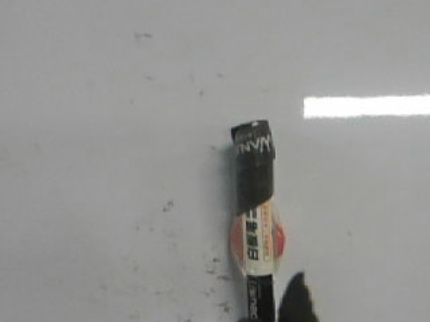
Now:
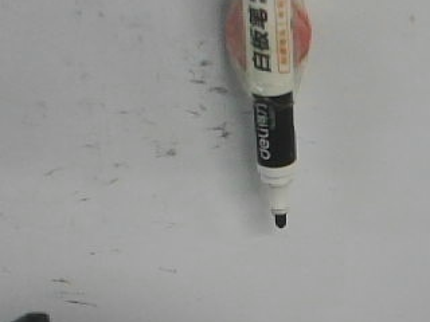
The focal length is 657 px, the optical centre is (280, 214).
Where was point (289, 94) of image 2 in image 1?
[270, 276]
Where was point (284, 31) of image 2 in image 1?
[267, 235]
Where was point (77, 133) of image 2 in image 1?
[124, 308]
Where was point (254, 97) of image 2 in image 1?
[248, 277]
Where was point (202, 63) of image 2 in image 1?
[214, 260]
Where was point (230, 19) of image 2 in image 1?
[233, 231]
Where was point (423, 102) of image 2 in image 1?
[361, 287]
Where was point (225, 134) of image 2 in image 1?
[226, 309]
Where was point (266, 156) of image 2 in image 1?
[255, 317]
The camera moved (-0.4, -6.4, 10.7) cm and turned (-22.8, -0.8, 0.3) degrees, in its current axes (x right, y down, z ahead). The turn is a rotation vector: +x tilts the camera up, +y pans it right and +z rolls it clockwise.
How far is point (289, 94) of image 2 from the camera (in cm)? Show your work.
In image 1: (270, 276)
Lens distortion: small
Corrected for the turn = (270, 276) rotated by (22.8, 0.8, -0.3) degrees = (279, 8)
Parallax in y = 8 - 94 = -86 px
Pixels from centre = 8 - 214 = -206 px
Depth = (focal length * move down - pixels from centre * move ahead) / parallax = (657 * (-6.4) - (-206) * 10.7) / (-86) = (-4204.8 - (-2204.2)) / (-86) = -2000.6 / (-86) = 23.3 cm
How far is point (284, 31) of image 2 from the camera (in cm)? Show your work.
In image 1: (267, 235)
Lens distortion: small
Corrected for the turn = (267, 235) rotated by (22.8, 0.8, -0.3) degrees = (275, -38)
Parallax in y = -38 - 31 = -69 px
Pixels from centre = -38 - 214 = -252 px
Depth = (focal length * move down - pixels from centre * move ahead) / parallax = (657 * (-6.4) - (-252) * 10.7) / (-69) = (-4204.8 - (-2696.4)) / (-69) = -1508.4 / (-69) = 21.9 cm
